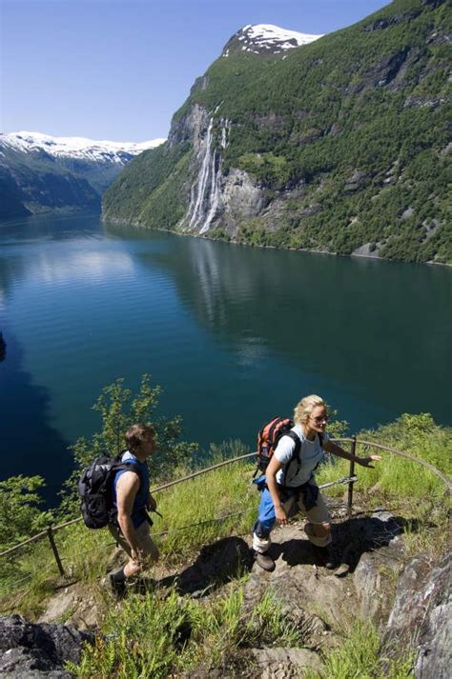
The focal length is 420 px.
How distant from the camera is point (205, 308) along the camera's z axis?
236 ft

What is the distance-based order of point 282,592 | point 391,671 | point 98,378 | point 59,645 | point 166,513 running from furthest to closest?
point 98,378
point 166,513
point 282,592
point 59,645
point 391,671

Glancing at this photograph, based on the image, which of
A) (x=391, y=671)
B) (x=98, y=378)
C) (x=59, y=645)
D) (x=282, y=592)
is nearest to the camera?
(x=391, y=671)

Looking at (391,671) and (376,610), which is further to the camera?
(376,610)

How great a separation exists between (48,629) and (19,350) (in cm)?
5451

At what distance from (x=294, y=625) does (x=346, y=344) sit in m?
53.4

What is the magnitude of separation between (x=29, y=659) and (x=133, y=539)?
1.36 meters

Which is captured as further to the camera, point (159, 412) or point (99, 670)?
point (159, 412)

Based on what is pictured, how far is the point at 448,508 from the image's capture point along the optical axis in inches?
190

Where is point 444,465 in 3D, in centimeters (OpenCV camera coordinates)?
(365, 210, 693)

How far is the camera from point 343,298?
245ft

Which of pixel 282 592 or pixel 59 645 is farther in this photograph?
pixel 282 592

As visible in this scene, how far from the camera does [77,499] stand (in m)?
21.2

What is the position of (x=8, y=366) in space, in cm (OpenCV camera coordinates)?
(-2545, 312, 4856)

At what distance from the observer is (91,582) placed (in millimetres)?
5098

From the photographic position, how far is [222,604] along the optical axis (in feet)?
13.2

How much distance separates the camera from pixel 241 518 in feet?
19.2

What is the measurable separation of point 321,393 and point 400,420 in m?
10.8

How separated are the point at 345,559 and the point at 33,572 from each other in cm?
398

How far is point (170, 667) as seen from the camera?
10.8 feet

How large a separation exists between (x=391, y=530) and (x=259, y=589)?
1.73 m

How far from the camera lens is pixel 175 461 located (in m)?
21.2

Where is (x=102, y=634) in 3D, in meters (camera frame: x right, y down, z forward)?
(-1.17, 2.80, 3.93)
